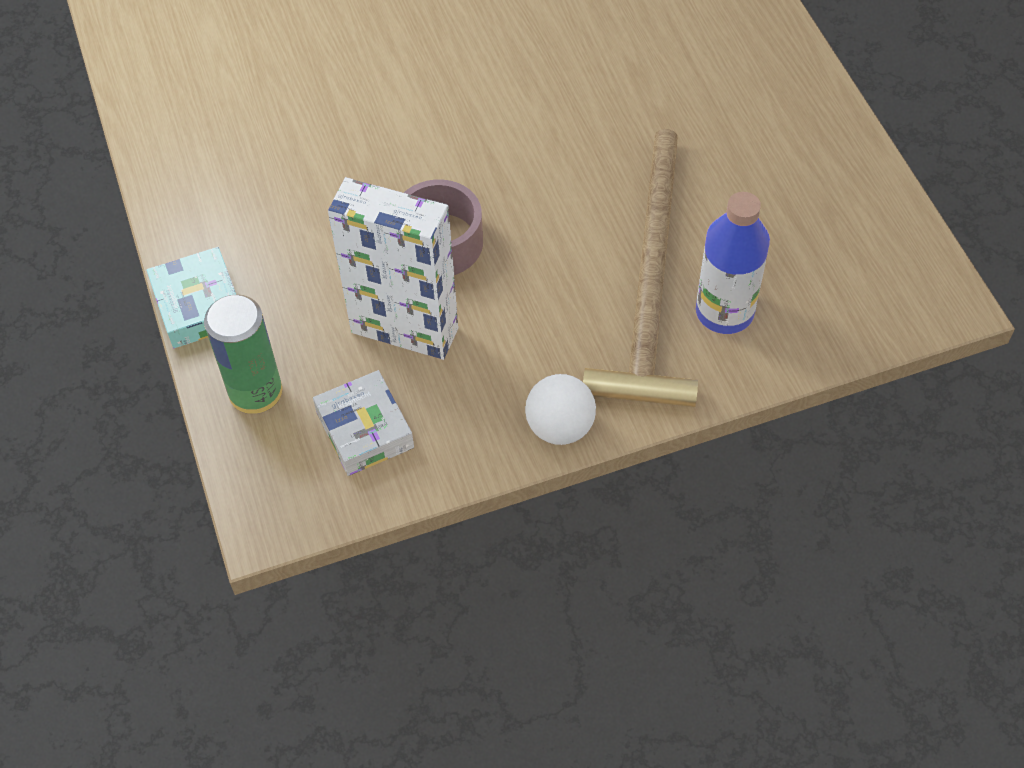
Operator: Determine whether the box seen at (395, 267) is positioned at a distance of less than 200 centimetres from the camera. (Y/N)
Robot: Y.
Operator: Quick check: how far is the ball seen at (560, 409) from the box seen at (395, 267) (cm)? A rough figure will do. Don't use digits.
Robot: Twenty centimetres.
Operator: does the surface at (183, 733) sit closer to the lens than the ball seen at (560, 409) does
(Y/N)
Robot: N.
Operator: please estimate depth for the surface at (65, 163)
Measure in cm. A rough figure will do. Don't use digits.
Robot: Two hundred sixty-eight centimetres.
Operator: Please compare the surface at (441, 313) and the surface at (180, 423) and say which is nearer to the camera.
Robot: The surface at (441, 313).
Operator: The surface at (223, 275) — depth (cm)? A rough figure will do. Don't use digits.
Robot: One hundred fifty-one centimetres.
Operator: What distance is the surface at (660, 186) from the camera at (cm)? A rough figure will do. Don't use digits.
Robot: One hundred fifty-seven centimetres.
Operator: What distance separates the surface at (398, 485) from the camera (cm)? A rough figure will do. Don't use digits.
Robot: One hundred forty-one centimetres.
